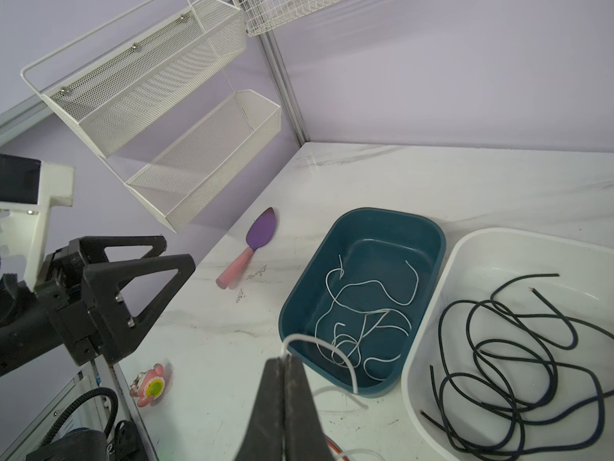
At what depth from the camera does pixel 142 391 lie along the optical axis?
394mm

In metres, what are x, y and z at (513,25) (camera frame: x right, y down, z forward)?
(0.303, -0.284, 0.409)

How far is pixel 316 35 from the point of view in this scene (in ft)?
1.92

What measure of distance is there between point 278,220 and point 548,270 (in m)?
0.45

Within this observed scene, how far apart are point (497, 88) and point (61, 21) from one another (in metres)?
0.72

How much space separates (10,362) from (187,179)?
17.34 inches

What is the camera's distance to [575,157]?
447mm

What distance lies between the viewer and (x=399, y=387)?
32.6 centimetres

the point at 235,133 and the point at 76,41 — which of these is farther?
the point at 235,133

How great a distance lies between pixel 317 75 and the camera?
0.65 meters

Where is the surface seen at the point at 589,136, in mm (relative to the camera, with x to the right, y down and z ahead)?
(442, -141, 454)

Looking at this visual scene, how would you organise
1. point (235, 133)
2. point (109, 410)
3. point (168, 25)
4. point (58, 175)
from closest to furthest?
point (58, 175), point (109, 410), point (168, 25), point (235, 133)

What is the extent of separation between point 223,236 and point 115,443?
17.15 inches

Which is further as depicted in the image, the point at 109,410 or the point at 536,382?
the point at 109,410

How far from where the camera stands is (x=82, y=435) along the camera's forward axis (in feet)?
0.91

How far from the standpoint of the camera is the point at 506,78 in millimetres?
456

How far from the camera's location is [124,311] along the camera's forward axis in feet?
0.57

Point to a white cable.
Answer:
[306, 338]
